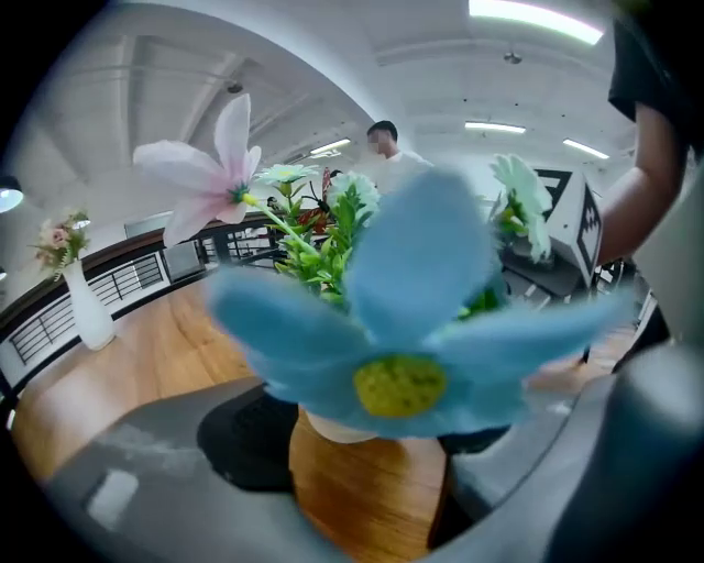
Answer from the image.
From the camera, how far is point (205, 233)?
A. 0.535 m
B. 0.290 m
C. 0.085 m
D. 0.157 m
A. 0.535 m

